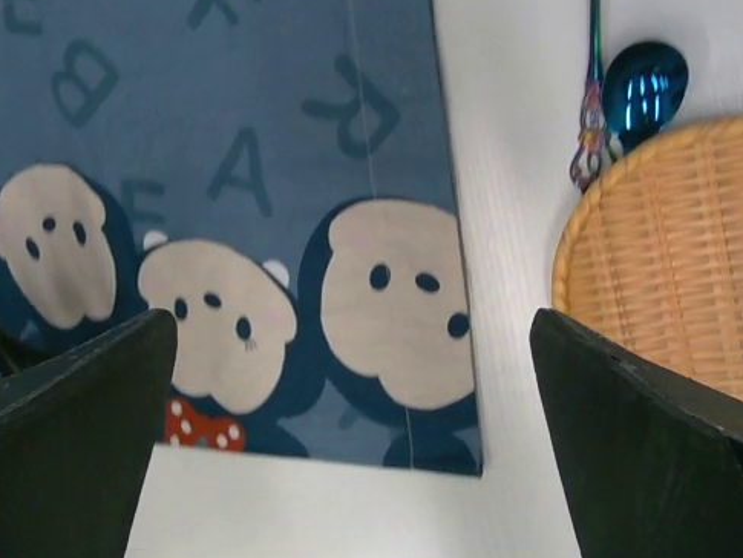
Question: Pushing it toward the image centre, which direction does the placemat at (184, 65) go: right or left?
[A] left
[B] right
Answer: B

Question: In the camera image, which side of the fork at (595, 2), left or right, is the one nearer the gripper?
[A] left
[B] right
Answer: A

Question: If only the gripper can be moved, which way, right or left, should it go in the camera image to line up with the fork at (595, 2)?
[A] left
[B] right
Answer: B

Question: Which side border of the image, right or left, has less space between it and the wicker plate at (719, 262)?
[A] right
[B] left
Answer: A

